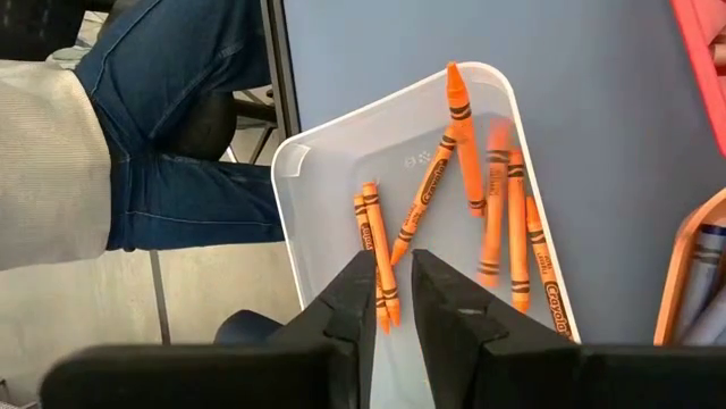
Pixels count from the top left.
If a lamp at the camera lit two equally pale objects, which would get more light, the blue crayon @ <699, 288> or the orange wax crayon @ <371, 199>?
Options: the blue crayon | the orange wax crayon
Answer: the blue crayon
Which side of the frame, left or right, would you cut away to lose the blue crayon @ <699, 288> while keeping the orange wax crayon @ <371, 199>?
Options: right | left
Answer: right
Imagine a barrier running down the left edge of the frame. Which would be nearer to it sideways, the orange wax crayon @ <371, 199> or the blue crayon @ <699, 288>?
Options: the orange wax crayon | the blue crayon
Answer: the orange wax crayon
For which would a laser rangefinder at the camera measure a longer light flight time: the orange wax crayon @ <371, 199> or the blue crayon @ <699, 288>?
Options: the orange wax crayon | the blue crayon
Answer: the orange wax crayon
